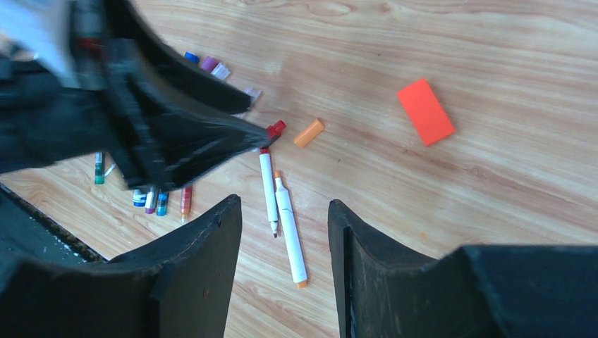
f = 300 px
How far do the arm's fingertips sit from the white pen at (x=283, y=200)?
~14.2cm

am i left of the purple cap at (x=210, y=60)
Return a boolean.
False

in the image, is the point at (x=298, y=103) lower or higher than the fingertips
Higher

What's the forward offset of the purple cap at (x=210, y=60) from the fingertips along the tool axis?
~21.6cm

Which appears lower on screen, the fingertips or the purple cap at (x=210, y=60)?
The fingertips

